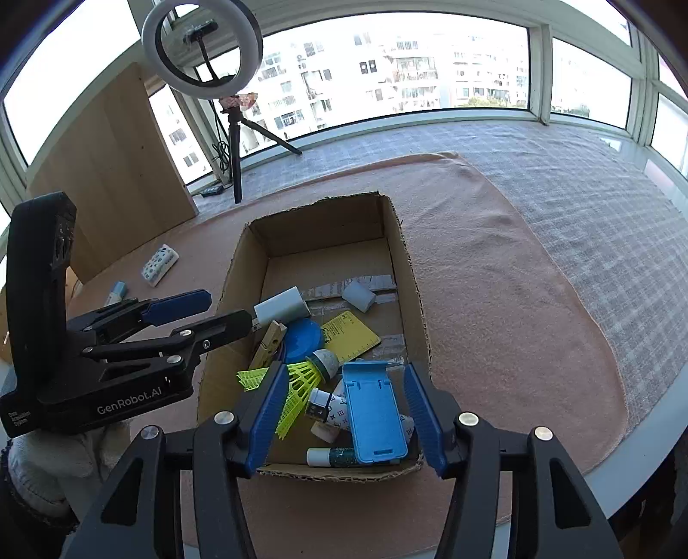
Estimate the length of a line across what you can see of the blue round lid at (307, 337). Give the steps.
True size ~ 3.8 cm
Opposite edges: (283, 347), (322, 331)
Size in the image = sqrt((322 - 283)**2 + (347 - 331)**2) = 42 px
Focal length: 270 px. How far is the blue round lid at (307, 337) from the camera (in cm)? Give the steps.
Distance from the camera = focal length * true size / size in the image = 270 * 3.8 / 42 = 24.4 cm
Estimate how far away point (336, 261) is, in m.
0.305
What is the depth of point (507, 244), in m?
0.269
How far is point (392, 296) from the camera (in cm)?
26.2
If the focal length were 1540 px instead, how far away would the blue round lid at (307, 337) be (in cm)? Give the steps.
Distance from the camera = focal length * true size / size in the image = 1540 * 3.8 / 42 = 139.3 cm
